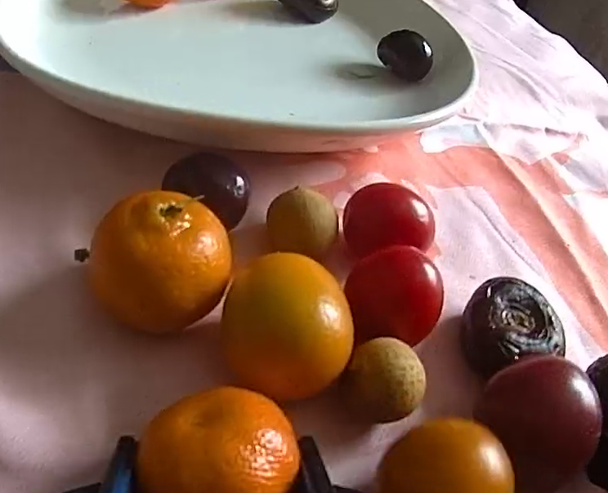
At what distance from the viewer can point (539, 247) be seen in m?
0.212

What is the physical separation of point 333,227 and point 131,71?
130 mm

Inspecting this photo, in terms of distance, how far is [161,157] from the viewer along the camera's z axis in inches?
7.43

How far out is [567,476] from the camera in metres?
0.114

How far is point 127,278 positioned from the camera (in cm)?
12.1

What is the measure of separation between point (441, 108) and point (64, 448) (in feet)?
0.602

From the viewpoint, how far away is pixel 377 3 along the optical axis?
31.0 centimetres

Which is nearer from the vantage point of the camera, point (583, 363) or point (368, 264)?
point (368, 264)

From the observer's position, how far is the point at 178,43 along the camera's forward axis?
244mm

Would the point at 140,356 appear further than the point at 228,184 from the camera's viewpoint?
No

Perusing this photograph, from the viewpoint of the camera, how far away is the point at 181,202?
13.1 centimetres

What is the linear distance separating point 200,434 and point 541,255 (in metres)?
0.175

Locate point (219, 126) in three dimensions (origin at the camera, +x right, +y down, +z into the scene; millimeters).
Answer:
(-27, -40, 163)

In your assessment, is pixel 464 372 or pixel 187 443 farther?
pixel 464 372

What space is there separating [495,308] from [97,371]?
125 mm

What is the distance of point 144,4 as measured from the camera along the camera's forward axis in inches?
10.35

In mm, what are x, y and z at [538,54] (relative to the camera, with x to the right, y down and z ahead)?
(204, -168, 376)

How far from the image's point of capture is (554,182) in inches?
9.87

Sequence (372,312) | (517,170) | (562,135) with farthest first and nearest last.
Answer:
(562,135), (517,170), (372,312)

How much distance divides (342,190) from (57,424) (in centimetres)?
13.5

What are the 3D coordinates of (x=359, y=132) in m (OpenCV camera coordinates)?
(0.021, -0.041, 0.175)

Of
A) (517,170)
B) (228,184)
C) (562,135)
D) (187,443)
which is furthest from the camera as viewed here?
(562,135)

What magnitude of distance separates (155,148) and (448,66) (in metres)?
0.163
